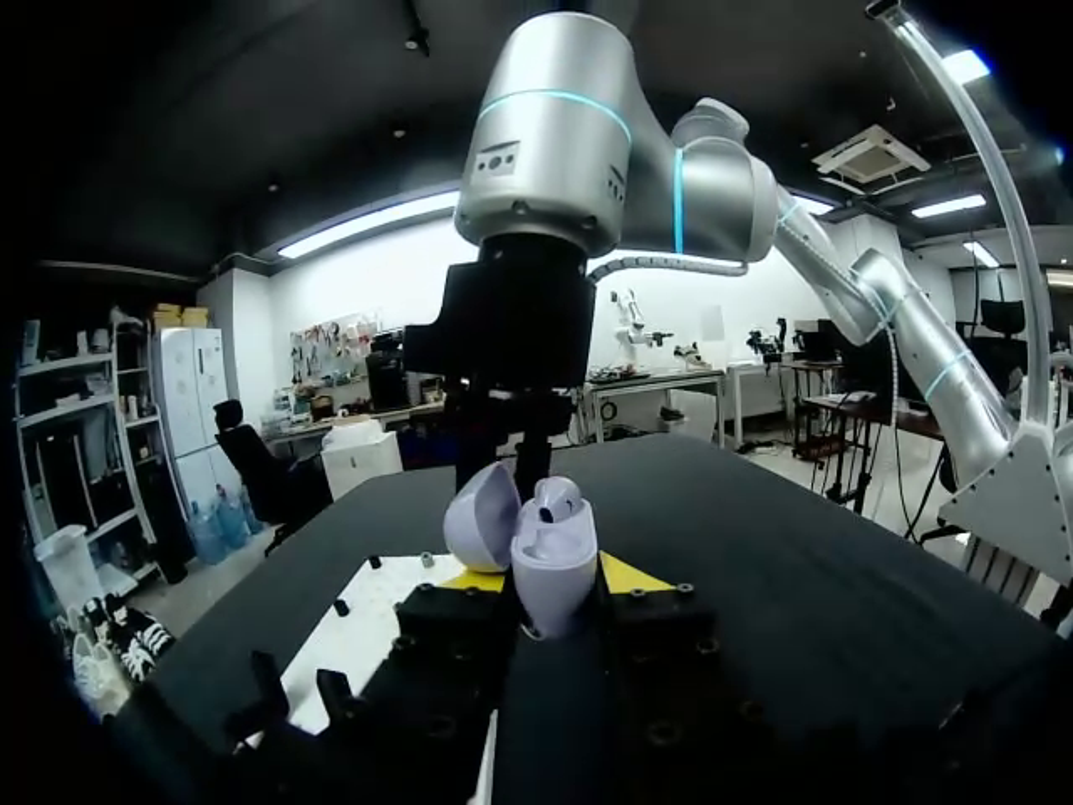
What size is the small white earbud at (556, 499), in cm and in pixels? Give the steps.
Physical size ≈ 1.4 cm
Edges: (533, 499), (580, 499)
Size in pixels = 580 − 533 = 47 px
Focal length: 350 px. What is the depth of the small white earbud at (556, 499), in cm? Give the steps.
Distance from the camera = focal length × physical size ÷ size in pixels = 350 × 1.4 ÷ 47 = 10.4 cm
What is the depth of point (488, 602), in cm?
8.1
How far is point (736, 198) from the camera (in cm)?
18.2
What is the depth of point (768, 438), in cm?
296.9
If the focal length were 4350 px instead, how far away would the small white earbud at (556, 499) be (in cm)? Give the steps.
Distance from the camera = focal length × physical size ÷ size in pixels = 4350 × 1.4 ÷ 47 = 129.6 cm
